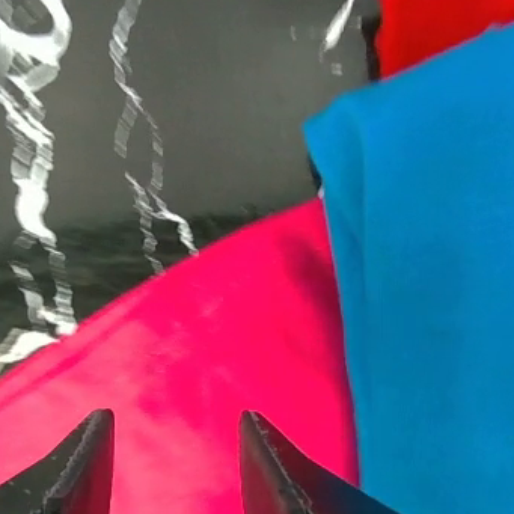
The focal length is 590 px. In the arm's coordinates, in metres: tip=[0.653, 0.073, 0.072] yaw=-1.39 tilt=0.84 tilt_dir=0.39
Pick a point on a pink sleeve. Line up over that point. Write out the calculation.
Pink sleeve: pixel (190, 354)
Spot straight below the gripper: (211, 393)
Offset right in the picture ~ -0.007 m
Offset up in the picture ~ 0.013 m
Picture right, in the arm's axes = (cos(yaw), sin(yaw)) = (cos(-1.39), sin(-1.39)) = (0.180, -0.984)
Picture up, in the arm's axes = (-sin(yaw), cos(yaw)) = (0.984, 0.180)
Move = offset right * picture right + offset up * picture up = -0.007 * (0.180, -0.984) + 0.013 * (0.984, 0.180) = (0.012, 0.009) m
New position = tip + move = (0.653, 0.073) + (0.012, 0.009) = (0.665, 0.082) m
Distance to move = sqrt(0.012**2 + 0.009**2) = 0.015 m
Lined up to begin with (within 0.02 m)? 0.015 < 0.02, so yes
